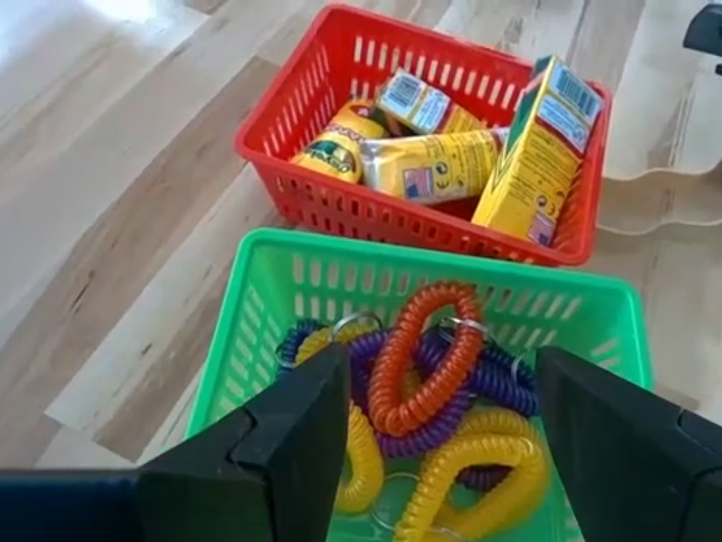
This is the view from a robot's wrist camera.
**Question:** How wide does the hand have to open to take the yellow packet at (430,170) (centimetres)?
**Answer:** 3.0 centimetres

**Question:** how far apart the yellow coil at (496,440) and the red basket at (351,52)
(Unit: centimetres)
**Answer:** 21.2 centimetres

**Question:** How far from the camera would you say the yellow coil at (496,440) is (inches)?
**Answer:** 7.0 inches

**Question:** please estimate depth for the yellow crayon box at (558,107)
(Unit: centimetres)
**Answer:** 23.0 centimetres

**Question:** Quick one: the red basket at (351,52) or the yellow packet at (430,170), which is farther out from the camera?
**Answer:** the red basket

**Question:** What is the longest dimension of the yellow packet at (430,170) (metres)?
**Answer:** 0.061 metres

